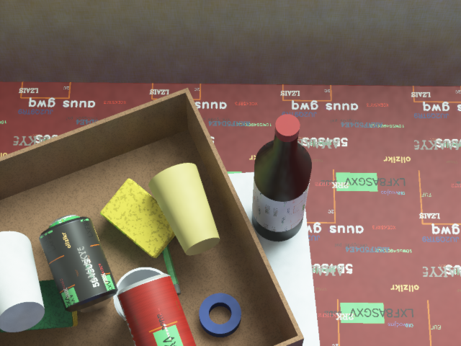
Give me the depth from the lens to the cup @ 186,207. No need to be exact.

The cup @ 186,207 lies at roughly 1.5 m from the camera.

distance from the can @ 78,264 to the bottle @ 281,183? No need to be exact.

Measured in 3D, the distance from the can @ 78,264 to the bottle @ 281,183 is 0.3 m.

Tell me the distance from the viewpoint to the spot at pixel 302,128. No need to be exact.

Along the camera's viewing axis, the spot at pixel 302,128 is 1.7 m out.

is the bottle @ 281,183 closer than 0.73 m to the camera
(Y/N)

N

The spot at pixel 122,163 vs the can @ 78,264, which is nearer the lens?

In the depth comparison of the spot at pixel 122,163 and the can @ 78,264, the closer one is the can @ 78,264.

